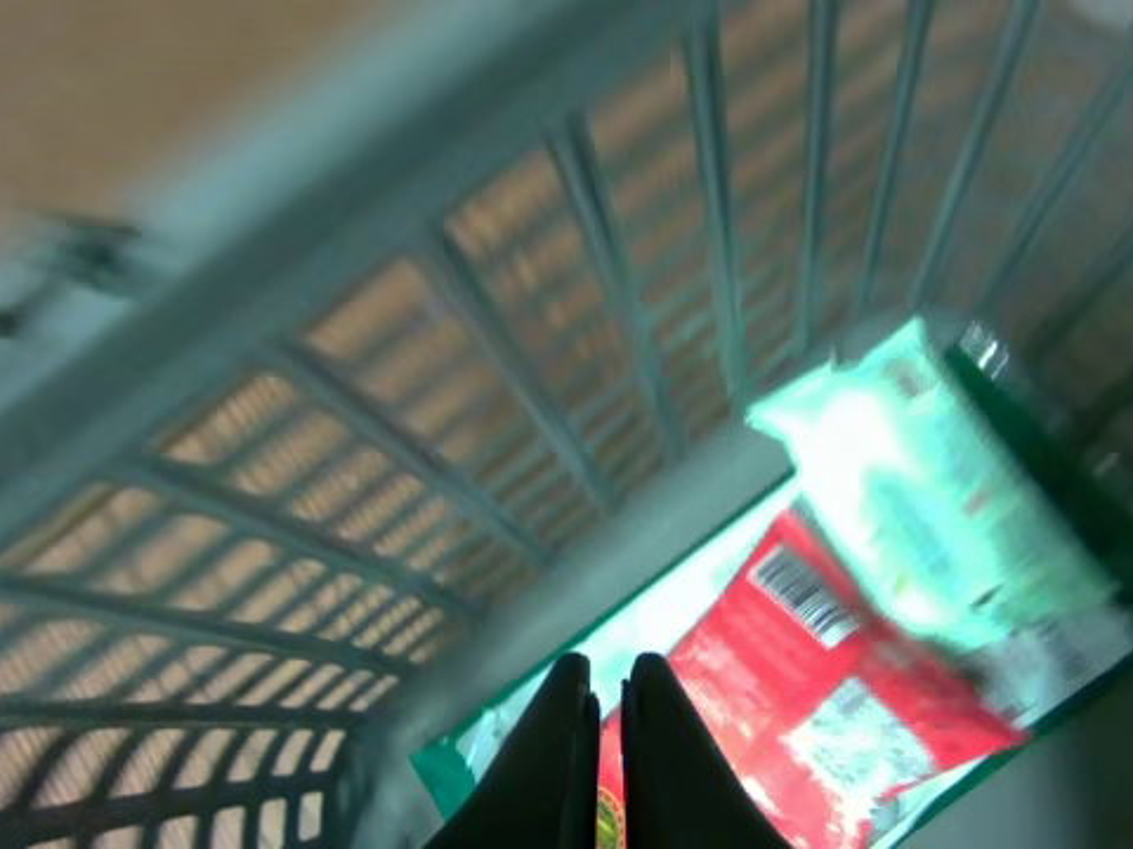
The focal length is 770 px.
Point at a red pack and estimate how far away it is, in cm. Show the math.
Position in the image: (843, 718)
Opposite edges: (715, 604), (905, 787)
Size in pixels = √((905 − 715)² + (787 − 604)²) = 264 px
True size ≈ 9.5 cm
Distance = focal length × true size ÷ size in pixels = 770 × 9.5 ÷ 264 = 27.7 cm
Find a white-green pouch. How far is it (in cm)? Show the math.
Position in the image: (954, 541)
Opposite edges: (829, 366), (1017, 626)
Size in pixels = √((1017 − 829)² + (626 − 366)²) = 321 px
True size ≈ 12.5 cm
Distance = focal length × true size ÷ size in pixels = 770 × 12.5 ÷ 321 = 30.0 cm
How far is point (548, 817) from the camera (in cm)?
6.0
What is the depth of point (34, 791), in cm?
19.8
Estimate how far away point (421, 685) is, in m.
0.327
